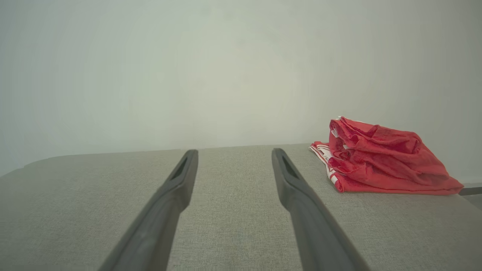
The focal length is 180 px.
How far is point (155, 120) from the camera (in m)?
0.66
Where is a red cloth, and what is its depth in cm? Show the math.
Location: (380, 161)
Edge pixels: (385, 192), (387, 128)
Apparent size = sqrt((387 - 385)^2 + (192 - 128)^2) = 64 px
Real size: about 10.5 cm
Depth = focal length * real size / apparent size = 180 * 10.5 / 64 = 29.5 cm
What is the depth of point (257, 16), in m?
0.52
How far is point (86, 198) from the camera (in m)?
0.32
